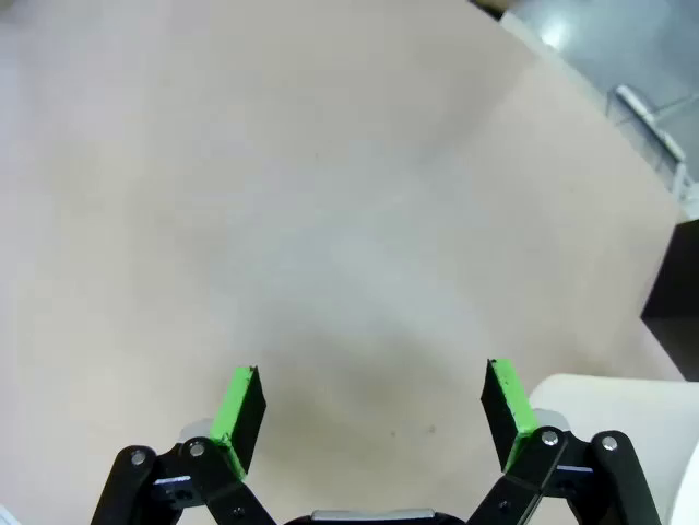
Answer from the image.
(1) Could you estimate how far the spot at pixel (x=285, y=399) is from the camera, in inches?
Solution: 9.4 inches
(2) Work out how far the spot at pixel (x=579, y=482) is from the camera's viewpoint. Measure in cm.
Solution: 8.2 centimetres
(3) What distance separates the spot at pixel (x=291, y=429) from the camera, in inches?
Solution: 9.3 inches
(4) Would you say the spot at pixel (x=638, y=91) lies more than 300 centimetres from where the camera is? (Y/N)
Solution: N
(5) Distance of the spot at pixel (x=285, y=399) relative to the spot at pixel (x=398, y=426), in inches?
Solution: 2.9 inches
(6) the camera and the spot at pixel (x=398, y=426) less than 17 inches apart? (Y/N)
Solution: Y
